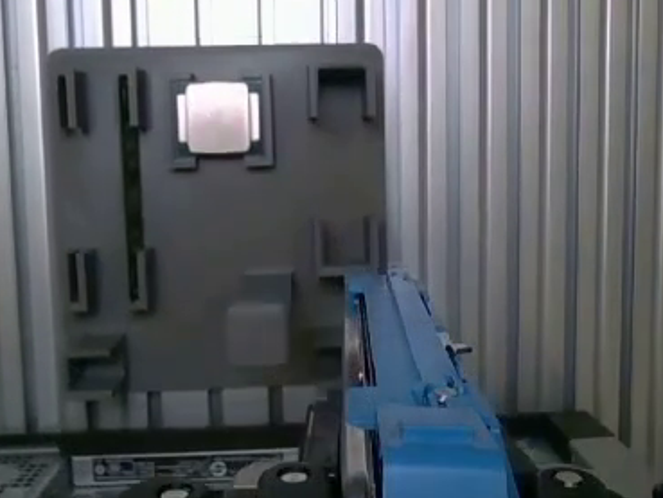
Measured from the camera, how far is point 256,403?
0.471m

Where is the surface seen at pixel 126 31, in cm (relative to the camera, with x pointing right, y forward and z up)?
(-12.6, 43.5, 13.4)

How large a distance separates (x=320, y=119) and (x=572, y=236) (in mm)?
184

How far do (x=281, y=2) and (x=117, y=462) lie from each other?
0.304 metres

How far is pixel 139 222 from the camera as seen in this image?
441mm

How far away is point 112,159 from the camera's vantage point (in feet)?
1.428

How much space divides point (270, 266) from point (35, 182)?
0.510 ft

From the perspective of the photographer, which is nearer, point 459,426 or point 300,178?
point 459,426

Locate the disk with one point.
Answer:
(394, 392)

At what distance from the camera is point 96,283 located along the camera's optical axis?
44.7cm

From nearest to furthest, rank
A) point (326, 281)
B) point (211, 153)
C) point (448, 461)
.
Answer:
point (448, 461), point (211, 153), point (326, 281)

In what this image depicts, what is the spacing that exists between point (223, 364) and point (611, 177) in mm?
282

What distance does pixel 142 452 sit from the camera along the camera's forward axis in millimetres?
449

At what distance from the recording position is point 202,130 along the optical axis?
1.395 ft

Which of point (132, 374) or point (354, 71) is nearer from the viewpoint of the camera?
point (354, 71)

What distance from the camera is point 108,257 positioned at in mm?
445

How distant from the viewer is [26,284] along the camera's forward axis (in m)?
0.453

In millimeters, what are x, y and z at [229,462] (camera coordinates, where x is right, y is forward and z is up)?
(-64, 453, -134)
